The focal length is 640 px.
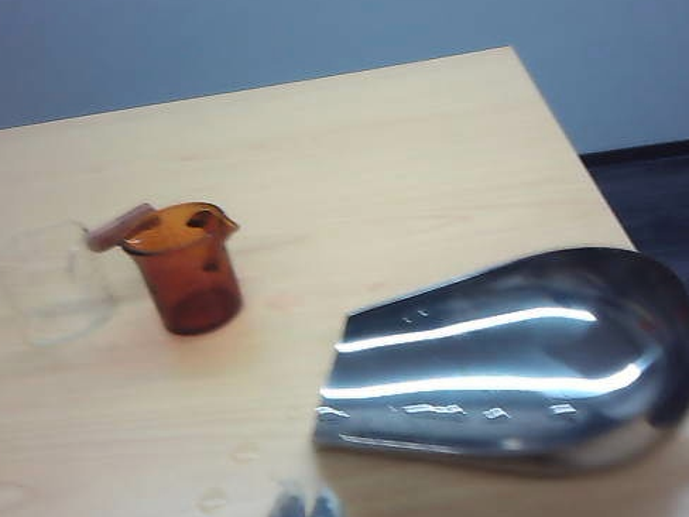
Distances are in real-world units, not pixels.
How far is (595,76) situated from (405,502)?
6.022 feet

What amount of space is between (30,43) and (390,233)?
1.640 meters

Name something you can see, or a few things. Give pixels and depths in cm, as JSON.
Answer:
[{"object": "shiny scoop", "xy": [517, 353], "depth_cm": 28.9}]

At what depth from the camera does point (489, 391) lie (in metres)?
0.285

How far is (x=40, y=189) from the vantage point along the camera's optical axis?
62.7 cm

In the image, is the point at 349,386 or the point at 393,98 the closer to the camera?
the point at 349,386

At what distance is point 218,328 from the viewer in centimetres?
38.3

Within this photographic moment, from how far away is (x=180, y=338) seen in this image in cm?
38.2

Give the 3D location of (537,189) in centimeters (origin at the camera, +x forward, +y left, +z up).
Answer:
(45.2, -13.7, 4.9)

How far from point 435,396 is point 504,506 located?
59 millimetres

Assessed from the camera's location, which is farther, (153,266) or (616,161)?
(616,161)

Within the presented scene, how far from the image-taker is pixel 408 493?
263 millimetres

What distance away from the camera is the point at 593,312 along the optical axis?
280 millimetres

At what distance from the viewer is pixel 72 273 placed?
1.312 ft

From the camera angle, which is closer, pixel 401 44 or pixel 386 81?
pixel 386 81

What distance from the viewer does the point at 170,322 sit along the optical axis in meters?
0.380

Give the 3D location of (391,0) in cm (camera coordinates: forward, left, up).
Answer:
(170.9, -12.6, 68.5)

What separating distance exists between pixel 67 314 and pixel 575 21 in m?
1.703
